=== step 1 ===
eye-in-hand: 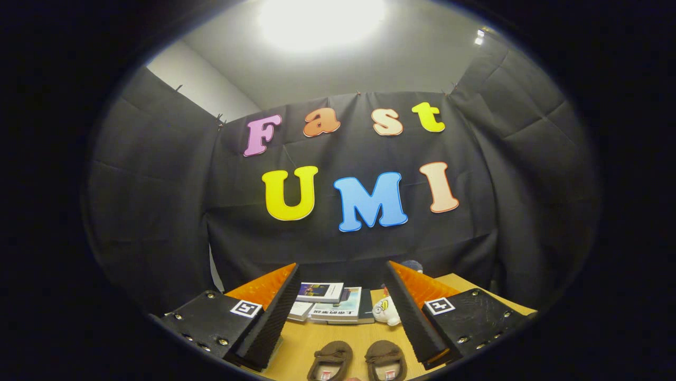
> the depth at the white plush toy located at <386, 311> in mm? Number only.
407
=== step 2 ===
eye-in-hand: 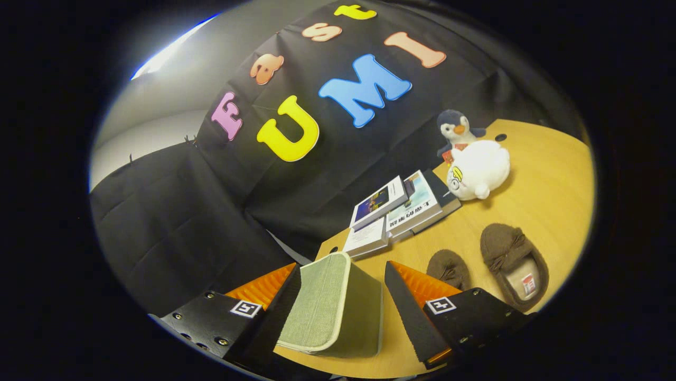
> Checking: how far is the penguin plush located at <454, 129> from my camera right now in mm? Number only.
388
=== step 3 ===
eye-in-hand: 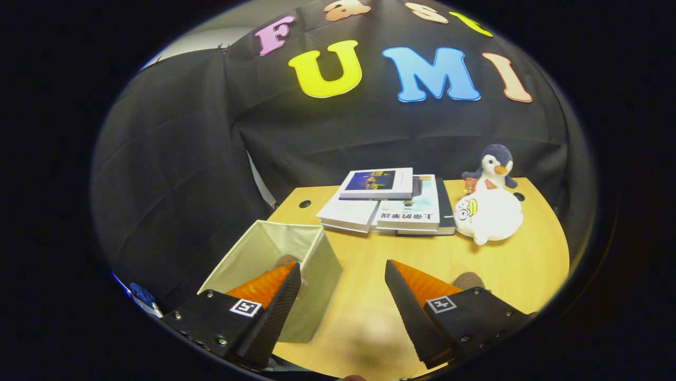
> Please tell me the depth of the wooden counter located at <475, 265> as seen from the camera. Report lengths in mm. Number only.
283
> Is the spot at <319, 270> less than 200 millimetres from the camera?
no
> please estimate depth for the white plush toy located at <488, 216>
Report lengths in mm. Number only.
294
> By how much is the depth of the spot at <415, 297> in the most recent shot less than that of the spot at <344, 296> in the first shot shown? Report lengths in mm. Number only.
476
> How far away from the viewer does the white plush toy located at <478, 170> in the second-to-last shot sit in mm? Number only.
319
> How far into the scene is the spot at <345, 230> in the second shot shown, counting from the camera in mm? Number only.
849
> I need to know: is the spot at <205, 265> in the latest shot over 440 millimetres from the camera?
yes
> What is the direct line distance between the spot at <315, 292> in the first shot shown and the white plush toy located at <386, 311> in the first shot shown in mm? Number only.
290
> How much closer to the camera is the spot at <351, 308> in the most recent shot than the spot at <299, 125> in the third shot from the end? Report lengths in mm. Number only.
716
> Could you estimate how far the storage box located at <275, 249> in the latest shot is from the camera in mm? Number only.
430
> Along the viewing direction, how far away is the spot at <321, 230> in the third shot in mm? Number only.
311
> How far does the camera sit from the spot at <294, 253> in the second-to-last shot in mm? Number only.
1151
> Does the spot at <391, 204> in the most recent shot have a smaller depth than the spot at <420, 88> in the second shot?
yes
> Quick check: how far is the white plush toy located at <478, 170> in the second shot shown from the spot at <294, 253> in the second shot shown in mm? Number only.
1200
